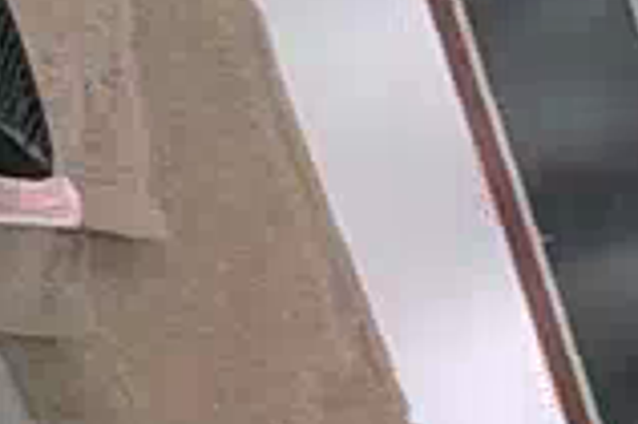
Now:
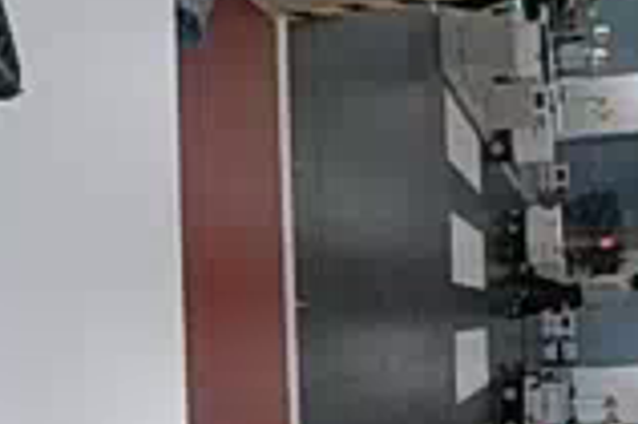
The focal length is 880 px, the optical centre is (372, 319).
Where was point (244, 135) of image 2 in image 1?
hidden
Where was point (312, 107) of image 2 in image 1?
[497, 39]
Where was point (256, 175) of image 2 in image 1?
hidden
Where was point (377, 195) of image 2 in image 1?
[584, 104]
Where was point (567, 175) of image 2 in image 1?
out of view
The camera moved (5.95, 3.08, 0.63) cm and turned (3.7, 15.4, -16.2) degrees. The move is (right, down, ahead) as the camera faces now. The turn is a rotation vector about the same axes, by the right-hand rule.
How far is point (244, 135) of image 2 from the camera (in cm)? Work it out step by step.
Match in image 1: hidden, so can't triangulate
Depth by eye ~ 301.3 cm
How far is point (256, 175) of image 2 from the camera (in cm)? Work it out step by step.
Match in image 1: hidden, so can't triangulate
Depth by eye ~ 311.4 cm
